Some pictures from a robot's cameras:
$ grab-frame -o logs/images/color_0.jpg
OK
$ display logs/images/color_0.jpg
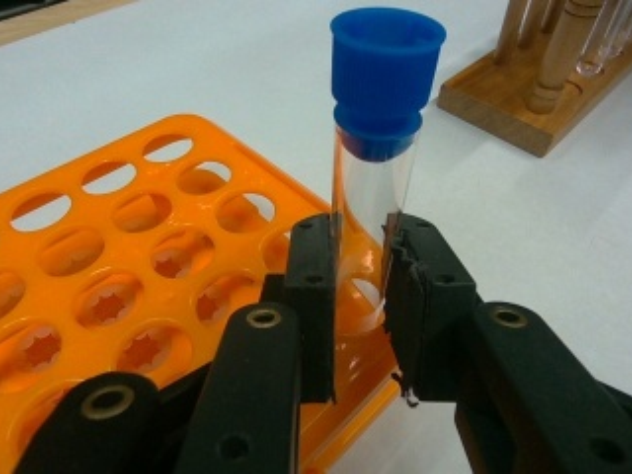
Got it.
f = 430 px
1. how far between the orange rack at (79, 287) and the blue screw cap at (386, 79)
101 millimeters
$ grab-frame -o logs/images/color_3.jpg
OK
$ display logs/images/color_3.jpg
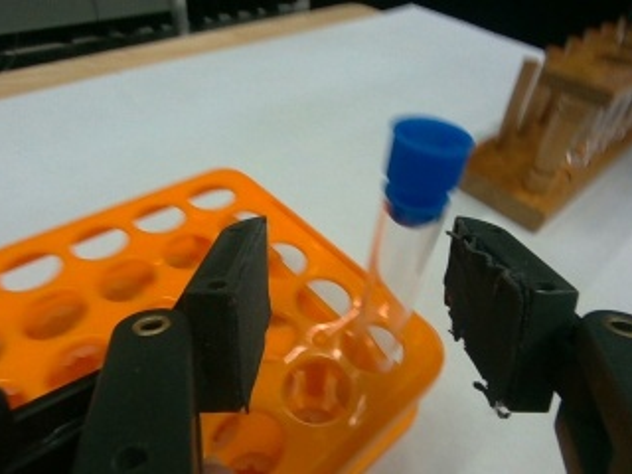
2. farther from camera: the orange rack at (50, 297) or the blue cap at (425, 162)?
the orange rack
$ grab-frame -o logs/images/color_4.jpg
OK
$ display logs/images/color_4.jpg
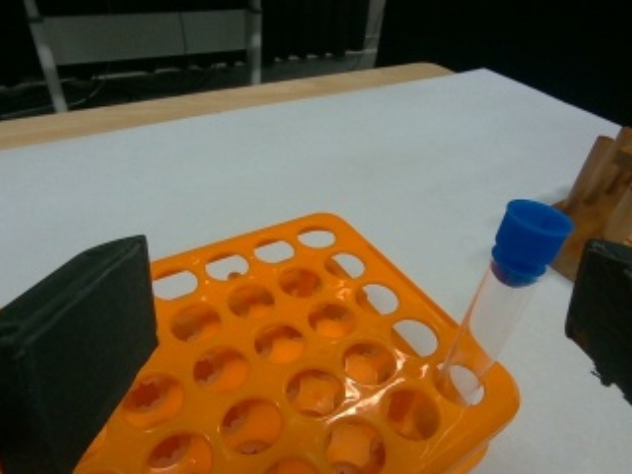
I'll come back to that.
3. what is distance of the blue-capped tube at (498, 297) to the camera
121 millimeters
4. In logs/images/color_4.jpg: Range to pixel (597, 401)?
202 millimeters
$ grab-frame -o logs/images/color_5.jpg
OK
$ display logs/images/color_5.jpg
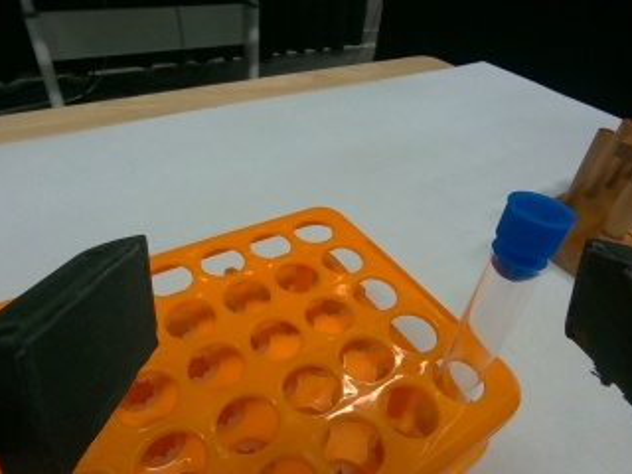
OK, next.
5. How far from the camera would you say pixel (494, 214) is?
310 millimeters
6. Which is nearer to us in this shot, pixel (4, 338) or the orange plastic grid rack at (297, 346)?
pixel (4, 338)
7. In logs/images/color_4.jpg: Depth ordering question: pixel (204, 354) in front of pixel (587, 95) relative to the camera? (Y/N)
Y
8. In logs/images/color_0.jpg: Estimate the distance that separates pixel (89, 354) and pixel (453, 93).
218 millimeters
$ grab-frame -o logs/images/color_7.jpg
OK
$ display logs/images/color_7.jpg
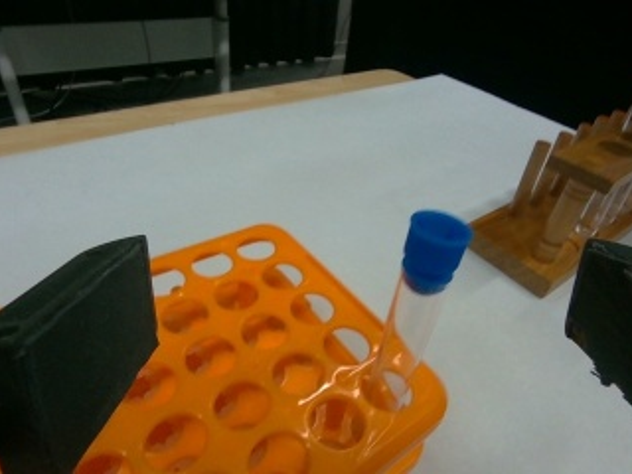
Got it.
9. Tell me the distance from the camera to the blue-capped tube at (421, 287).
118 millimeters
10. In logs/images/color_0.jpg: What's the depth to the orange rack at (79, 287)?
116 millimeters
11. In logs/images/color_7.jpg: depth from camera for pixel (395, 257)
284 millimeters
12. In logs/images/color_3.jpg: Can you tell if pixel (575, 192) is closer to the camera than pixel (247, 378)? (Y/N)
N
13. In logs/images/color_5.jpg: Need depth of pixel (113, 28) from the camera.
1509 millimeters
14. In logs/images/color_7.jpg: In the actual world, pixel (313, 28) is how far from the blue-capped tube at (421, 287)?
2595 millimeters
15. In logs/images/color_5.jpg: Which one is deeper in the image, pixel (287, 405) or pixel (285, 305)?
pixel (285, 305)
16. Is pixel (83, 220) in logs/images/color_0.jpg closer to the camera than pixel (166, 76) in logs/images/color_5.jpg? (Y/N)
Y
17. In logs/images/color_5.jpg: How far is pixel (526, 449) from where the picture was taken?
178 millimeters
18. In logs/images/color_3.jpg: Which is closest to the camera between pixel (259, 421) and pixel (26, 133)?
pixel (259, 421)
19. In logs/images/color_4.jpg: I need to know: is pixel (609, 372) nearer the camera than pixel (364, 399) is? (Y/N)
Y
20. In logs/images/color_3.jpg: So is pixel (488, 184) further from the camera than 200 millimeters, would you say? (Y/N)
Y
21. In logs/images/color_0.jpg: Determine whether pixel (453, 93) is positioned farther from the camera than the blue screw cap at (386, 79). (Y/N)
Y
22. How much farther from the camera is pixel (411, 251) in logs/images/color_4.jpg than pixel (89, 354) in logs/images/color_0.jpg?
173 millimeters
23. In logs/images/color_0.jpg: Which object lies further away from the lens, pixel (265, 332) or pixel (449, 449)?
pixel (449, 449)
